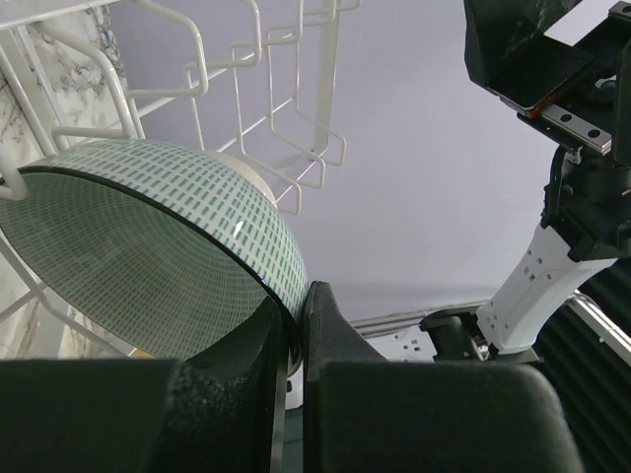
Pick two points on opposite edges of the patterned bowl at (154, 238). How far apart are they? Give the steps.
Actual size ≈ 9.9 cm
Edge pixels: (8, 239), (300, 258)
Size in the image = √((300 - 8)² + (258 - 239)²) = 293 px
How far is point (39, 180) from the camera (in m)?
0.119
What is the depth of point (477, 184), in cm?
73.0
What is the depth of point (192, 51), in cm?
51.3
